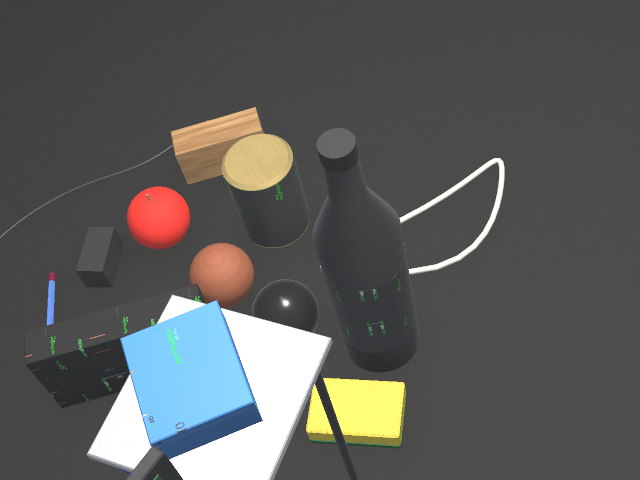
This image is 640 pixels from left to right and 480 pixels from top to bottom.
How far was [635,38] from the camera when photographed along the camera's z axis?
1186 millimetres

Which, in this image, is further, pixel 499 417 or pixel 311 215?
pixel 311 215

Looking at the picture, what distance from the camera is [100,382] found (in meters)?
1.00

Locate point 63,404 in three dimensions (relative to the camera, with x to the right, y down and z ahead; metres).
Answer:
(-0.257, 0.165, 1.021)

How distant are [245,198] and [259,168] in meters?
0.03

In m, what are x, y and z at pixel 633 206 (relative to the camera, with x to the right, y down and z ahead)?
(0.325, -0.035, 1.053)

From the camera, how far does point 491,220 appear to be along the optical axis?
1065mm

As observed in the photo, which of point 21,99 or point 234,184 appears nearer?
point 234,184

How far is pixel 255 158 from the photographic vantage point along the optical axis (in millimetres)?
1029

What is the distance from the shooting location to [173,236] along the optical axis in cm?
108.8

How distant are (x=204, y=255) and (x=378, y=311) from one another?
216mm

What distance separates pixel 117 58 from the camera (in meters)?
1.31

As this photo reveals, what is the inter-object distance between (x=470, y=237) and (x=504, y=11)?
0.34m

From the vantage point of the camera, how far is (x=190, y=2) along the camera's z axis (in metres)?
1.35

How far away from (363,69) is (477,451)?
0.51 meters

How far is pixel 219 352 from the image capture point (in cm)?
64.7
